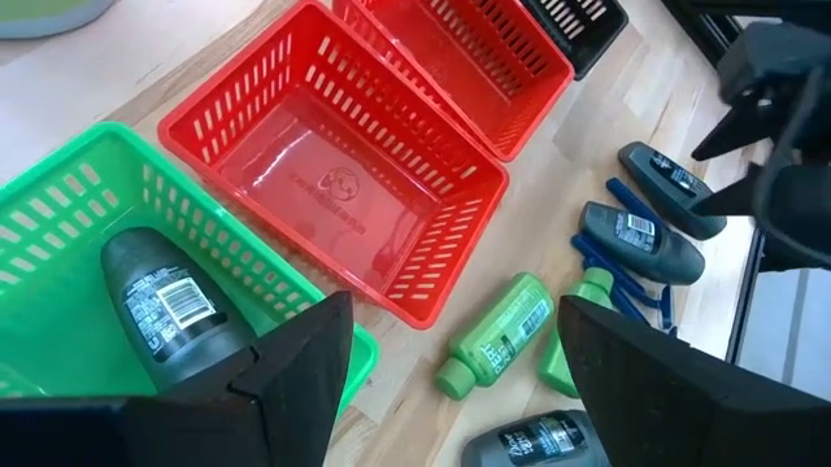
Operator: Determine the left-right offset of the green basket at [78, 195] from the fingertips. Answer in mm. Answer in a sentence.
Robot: Compared with the fingertips, the green basket at [78, 195] sits off to the side by 152 mm to the left.
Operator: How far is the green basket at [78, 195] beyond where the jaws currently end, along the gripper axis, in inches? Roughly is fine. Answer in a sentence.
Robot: The green basket at [78, 195] lies ahead of the gripper tips, along the gripper axis, by 3 in.
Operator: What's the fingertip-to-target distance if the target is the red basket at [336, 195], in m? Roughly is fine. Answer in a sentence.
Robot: From the end effector fingertips to the red basket at [336, 195] it is 0.17 m.
